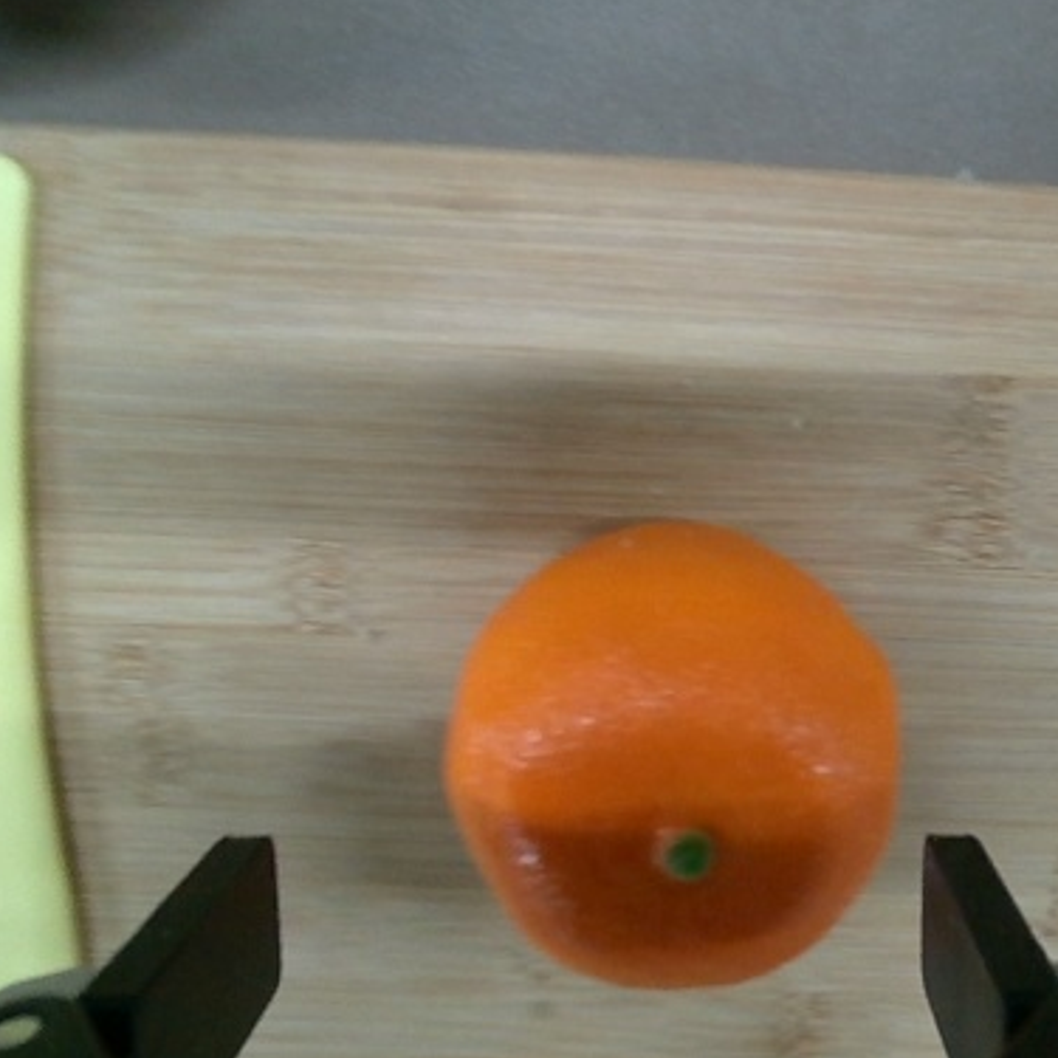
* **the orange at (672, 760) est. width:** 7.2 centimeters.
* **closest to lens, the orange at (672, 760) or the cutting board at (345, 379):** The orange.
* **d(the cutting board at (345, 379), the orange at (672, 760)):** 9.2 centimeters.
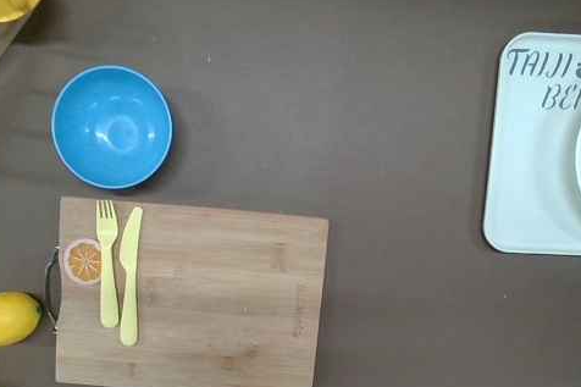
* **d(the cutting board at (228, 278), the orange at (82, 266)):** 18.2 centimeters.
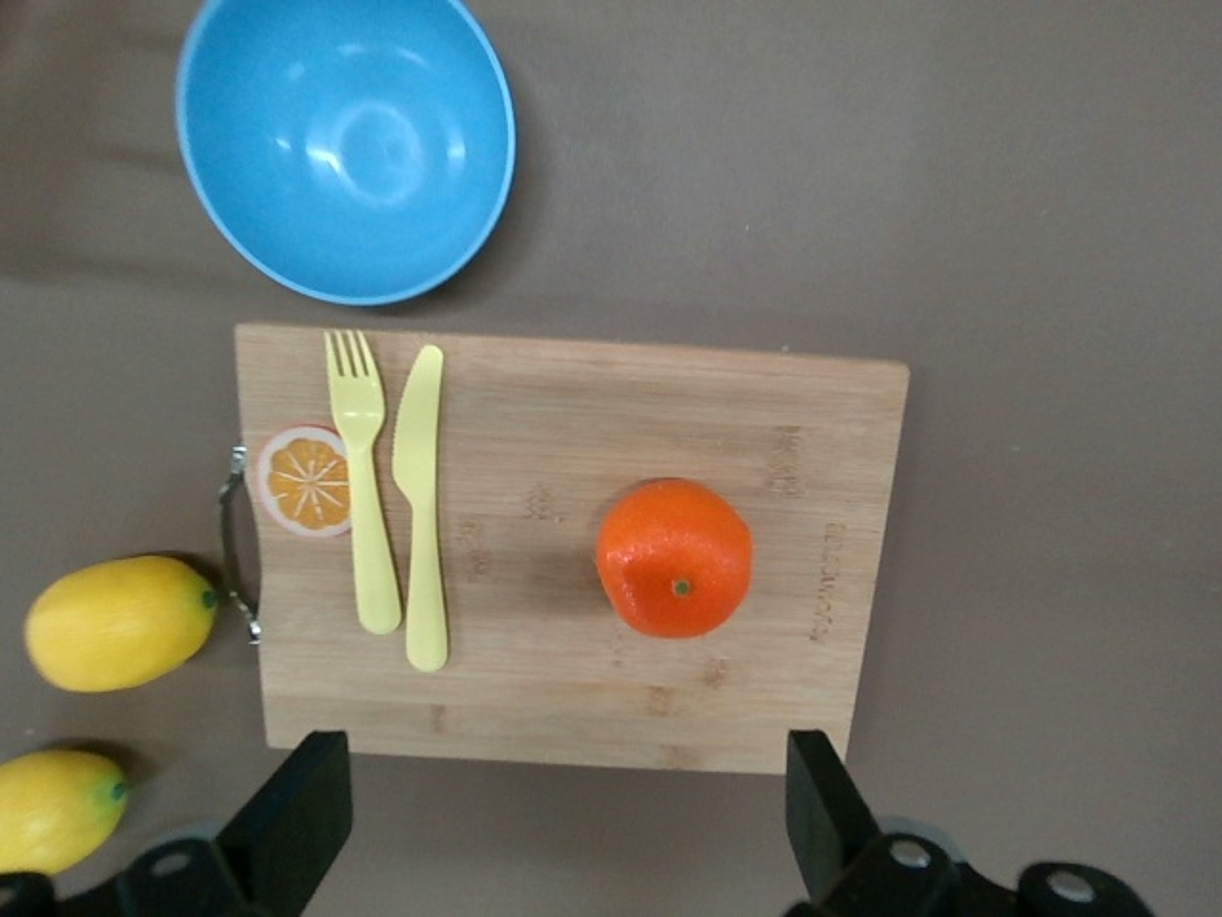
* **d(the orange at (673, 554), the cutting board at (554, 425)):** 9.1 centimeters.
